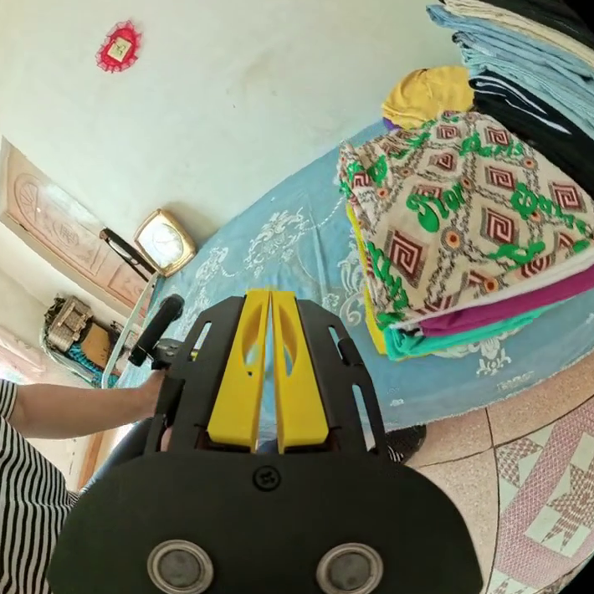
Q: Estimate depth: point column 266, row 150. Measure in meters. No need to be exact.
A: 0.96m
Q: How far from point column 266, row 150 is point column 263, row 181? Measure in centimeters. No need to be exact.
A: 16cm
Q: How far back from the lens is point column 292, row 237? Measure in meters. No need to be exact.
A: 0.70m
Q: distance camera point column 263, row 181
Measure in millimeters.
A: 1076mm
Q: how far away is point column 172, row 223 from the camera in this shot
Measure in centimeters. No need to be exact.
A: 117cm
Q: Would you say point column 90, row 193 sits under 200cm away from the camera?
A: yes
